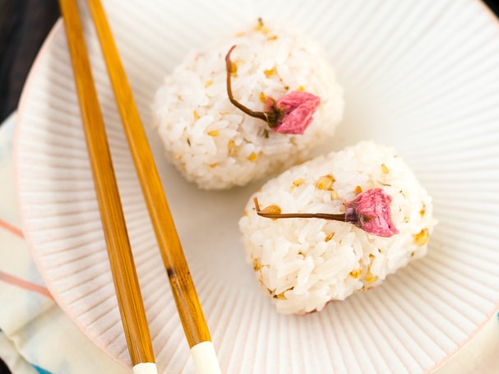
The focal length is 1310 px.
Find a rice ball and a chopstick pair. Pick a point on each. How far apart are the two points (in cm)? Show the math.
Rice ball: pixel (256, 88), depth ≈ 36.4 cm
Chopstick pair: pixel (120, 229), depth ≈ 35.7 cm
Offset across the image ≈ 5.3 cm
Depth offset = 36.4 − 35.7 = 0.7 cm
Total distance = √(offset across the image² + depth offset²) = √(5.3² + 0.7²) = 5.3 cm
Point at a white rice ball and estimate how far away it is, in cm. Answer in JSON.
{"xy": [334, 242], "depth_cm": 34.9}
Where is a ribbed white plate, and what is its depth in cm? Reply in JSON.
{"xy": [390, 98], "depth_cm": 39.6}
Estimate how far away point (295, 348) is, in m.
0.356
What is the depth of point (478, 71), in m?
0.387
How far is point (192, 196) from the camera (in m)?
0.383
